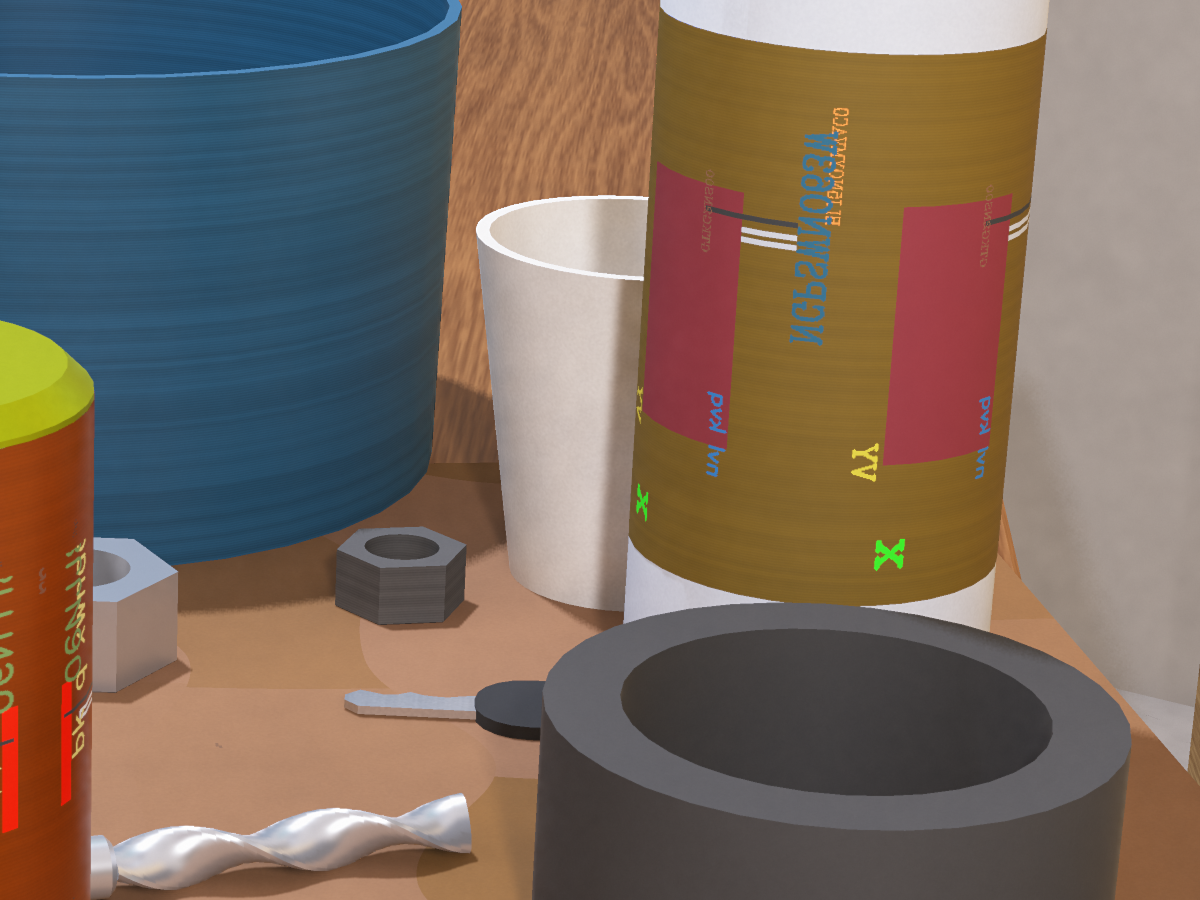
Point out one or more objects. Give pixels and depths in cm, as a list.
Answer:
- nut (400, 575): 76.4 cm

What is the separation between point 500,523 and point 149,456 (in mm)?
95

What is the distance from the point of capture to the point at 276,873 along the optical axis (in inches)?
25.33

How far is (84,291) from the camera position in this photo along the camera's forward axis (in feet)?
2.513

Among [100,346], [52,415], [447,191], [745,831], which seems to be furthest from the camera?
[447,191]

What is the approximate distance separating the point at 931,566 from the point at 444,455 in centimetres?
22.9

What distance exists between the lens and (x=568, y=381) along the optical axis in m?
0.761

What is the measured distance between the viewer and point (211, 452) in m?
0.791

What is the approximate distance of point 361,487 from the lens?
0.828 m

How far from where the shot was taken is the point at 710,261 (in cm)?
66.8

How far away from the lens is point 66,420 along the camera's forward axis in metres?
0.515

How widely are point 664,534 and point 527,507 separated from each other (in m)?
0.096

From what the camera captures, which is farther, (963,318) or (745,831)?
(963,318)

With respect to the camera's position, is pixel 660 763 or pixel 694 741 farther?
pixel 694 741

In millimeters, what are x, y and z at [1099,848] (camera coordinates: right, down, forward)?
(85, 68, 587)

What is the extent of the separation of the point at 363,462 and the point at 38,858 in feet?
0.995

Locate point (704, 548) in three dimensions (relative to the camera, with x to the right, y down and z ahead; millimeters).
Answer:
(21, 19, 684)

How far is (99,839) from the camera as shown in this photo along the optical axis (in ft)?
2.055
